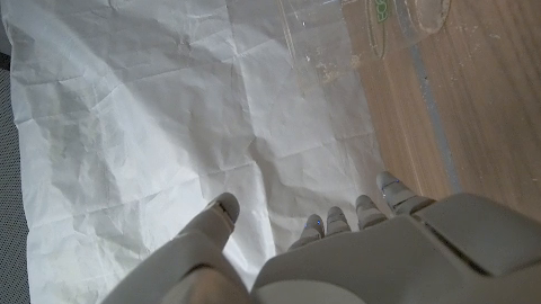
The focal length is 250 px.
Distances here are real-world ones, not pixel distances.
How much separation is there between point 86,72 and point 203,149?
0.394 meters

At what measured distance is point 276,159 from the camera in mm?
530

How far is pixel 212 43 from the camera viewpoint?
2.048 feet

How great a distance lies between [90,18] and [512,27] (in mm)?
877

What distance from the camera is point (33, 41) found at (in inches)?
30.43

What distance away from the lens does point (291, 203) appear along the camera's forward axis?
494 millimetres

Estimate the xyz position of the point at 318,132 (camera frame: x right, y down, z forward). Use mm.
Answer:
(102, -37, 520)

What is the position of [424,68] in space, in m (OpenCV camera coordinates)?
(0.153, -0.076, 0.242)

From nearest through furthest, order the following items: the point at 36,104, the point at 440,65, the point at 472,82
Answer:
1. the point at 472,82
2. the point at 440,65
3. the point at 36,104

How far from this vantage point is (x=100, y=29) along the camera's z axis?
2.284ft

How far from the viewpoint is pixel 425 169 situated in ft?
0.953

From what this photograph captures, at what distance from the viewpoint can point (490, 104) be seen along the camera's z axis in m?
0.161

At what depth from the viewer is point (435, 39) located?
214mm

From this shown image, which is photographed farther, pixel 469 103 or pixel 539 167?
pixel 469 103

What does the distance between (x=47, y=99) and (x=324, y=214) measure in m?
0.740

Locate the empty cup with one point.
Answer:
(324, 27)

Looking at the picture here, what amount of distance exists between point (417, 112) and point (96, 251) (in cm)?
69.8

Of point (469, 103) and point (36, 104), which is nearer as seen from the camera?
point (469, 103)
